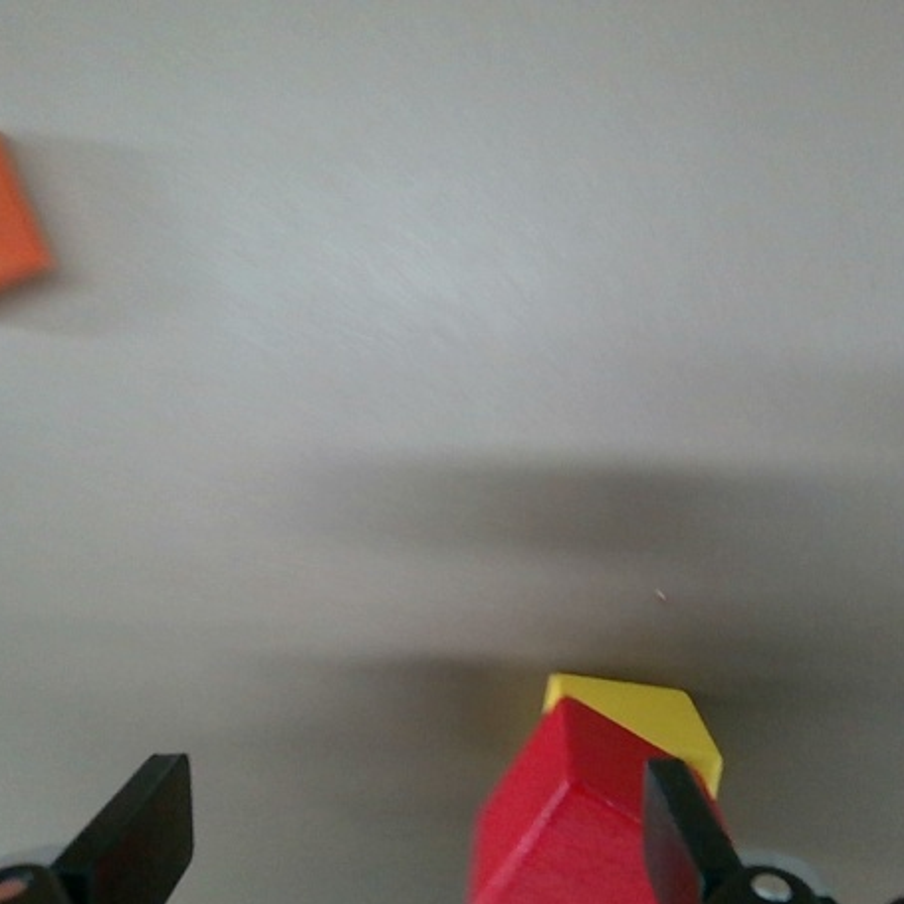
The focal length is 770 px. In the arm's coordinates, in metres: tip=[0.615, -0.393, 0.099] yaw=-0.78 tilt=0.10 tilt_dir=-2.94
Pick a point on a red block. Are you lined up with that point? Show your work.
Red block: pixel (562, 883)
Going straight down, the gripper lands at: (458, 600)
Offset right in the image ≈ 0.032 m
Offset up in the image ≈ -0.047 m
Image right, in the arm's axes = (cos(yaw), sin(yaw)) = (cos(-0.78), sin(-0.78)) = (0.711, -0.703)
Image up, in the arm's axes = (-sin(yaw), cos(yaw)) = (0.703, 0.711)
Move = offset right * image right + offset up * image up = 0.032 * (0.711, -0.703) + (-0.047) * (0.703, 0.711) = (-0.010, -0.056) m
Target = tip + move = (0.615, -0.393) + (-0.010, -0.056) = (0.605, -0.449) m
Length of the move = sqrt((-0.010)^2 + (-0.056)^2) = 0.057 m
Lined up (within 0.02 m)? 0.057 >= 0.02, so no
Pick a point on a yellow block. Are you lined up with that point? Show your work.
Yellow block: pixel (663, 714)
Going straight down, the gripper lands at: (458, 600)
Offset right in the image ≈ 0.069 m
Offset up in the image ≈ -0.031 m
Image right, in the arm's axes = (cos(yaw), sin(yaw)) = (cos(-0.78), sin(-0.78)) = (0.711, -0.703)
Image up, in the arm's axes = (-sin(yaw), cos(yaw)) = (0.703, 0.711)
Move = offset right * image right + offset up * image up = 0.069 * (0.711, -0.703) + (-0.031) * (0.703, 0.711) = (0.027, -0.071) m
Target = tip + move = (0.615, -0.393) + (0.027, -0.071) = (0.642, -0.464) m
Length of the move = sqrt(0.027^2 + (-0.071)^2) = 0.076 m
Lined up (within 0.02 m)? 0.076 >= 0.02, so no
